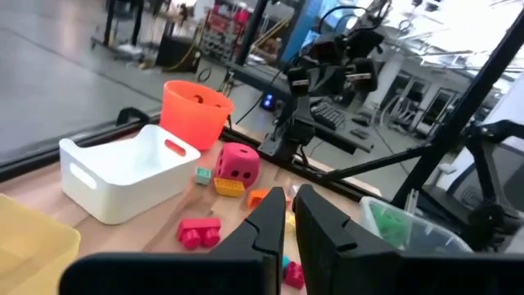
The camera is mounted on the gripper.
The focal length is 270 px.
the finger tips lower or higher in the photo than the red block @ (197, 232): higher
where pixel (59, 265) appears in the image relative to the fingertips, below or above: below
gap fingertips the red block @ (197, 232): 339 mm
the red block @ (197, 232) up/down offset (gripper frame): down: 204 mm
